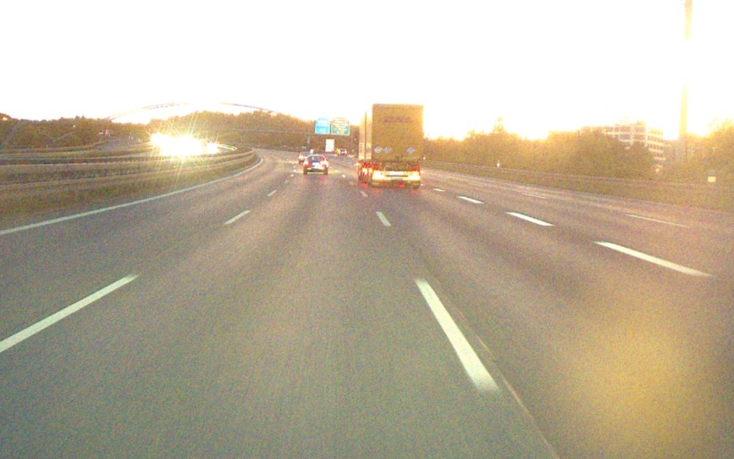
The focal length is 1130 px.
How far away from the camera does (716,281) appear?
14.5 metres

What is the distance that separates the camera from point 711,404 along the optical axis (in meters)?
7.25

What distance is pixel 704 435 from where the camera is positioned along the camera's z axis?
6.39 metres

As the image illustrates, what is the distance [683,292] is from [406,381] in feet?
21.1

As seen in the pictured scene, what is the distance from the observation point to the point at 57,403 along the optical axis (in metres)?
7.10

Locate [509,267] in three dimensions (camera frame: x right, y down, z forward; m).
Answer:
(2.03, 0.52, 16.15)

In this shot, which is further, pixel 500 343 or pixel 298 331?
pixel 298 331

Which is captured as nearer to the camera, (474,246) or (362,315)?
(362,315)

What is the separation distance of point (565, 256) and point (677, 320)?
7190 millimetres

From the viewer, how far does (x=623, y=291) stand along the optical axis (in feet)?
43.9

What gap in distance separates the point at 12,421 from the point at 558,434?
3.15m

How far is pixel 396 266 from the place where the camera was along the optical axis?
53.6ft

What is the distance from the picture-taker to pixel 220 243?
19944 millimetres

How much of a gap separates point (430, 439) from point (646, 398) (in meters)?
1.91

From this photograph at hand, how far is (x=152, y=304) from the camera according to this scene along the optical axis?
11.9 metres

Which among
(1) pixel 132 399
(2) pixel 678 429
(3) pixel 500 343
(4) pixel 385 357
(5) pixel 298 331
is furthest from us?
(5) pixel 298 331

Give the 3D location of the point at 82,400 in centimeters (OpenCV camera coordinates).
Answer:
(-180, 103, 724)

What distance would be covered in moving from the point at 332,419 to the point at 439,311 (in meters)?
4.81

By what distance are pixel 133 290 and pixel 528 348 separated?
5502 millimetres

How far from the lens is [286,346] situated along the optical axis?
30.4 feet

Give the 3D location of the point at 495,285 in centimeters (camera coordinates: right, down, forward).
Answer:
(156, 65, 1384)

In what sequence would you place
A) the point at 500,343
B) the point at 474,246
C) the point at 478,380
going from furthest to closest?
the point at 474,246 → the point at 500,343 → the point at 478,380

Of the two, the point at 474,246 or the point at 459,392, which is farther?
the point at 474,246
